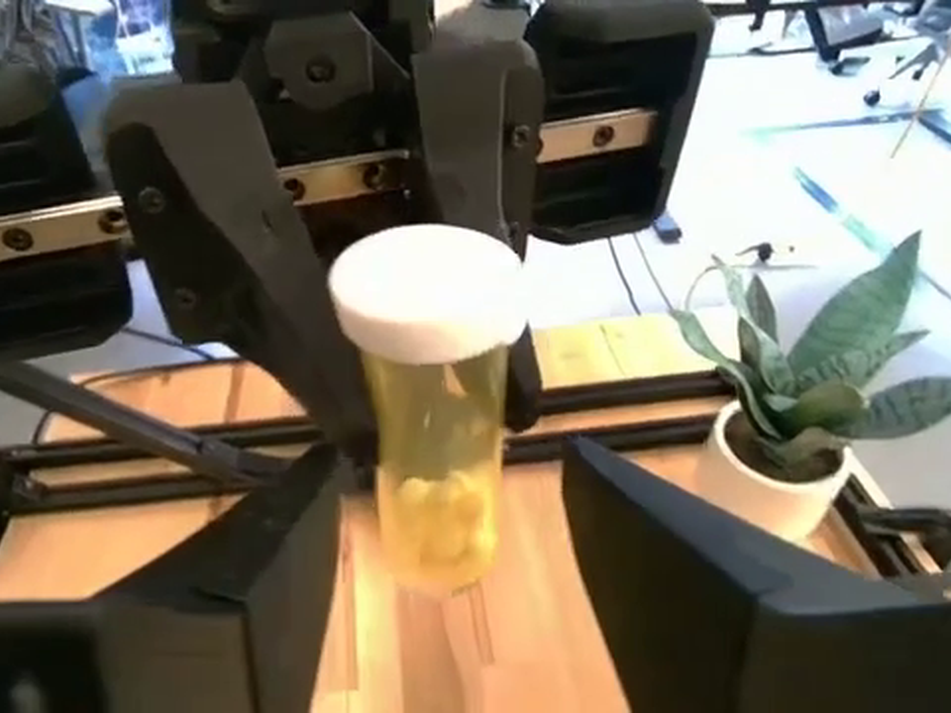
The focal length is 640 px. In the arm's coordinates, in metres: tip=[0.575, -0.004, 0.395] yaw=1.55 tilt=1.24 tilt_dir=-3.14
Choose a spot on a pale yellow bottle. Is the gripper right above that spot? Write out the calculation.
Pale yellow bottle: at (424, 278)
Where the gripper would land: (462, 467)
Offset right in the image: about -0.005 m
Offset up in the image: about 0.003 m
Image right, in the arm's axes = (cos(yaw), sin(yaw)) = (cos(1.55), sin(1.55)) = (0.021, 1.000)
Image up, in the arm's axes = (-sin(yaw), cos(yaw)) = (-1.000, 0.021)
Move = offset right * image right + offset up * image up = -0.005 * (0.021, 1.000) + 0.003 * (-1.000, 0.021) = (-0.003, -0.005) m
Goal = tip + move = (0.575, -0.004) + (-0.003, -0.005) = (0.572, -0.009) m
Distance to move = sqrt((-0.003)^2 + (-0.005)^2) = 0.006 m
Lined up (within 0.02 m)? 0.006 < 0.02, so yes
